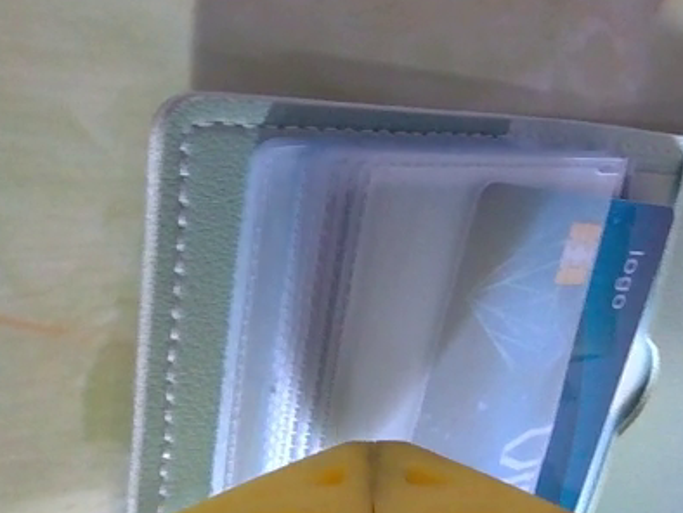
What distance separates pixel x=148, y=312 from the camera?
84 millimetres
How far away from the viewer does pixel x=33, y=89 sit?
76 millimetres
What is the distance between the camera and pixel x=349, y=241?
88 millimetres
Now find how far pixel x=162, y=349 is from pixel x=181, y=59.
36 millimetres
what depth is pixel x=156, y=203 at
80 millimetres
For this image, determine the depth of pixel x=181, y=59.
82 millimetres
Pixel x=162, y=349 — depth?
86 millimetres
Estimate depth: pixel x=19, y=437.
89 millimetres
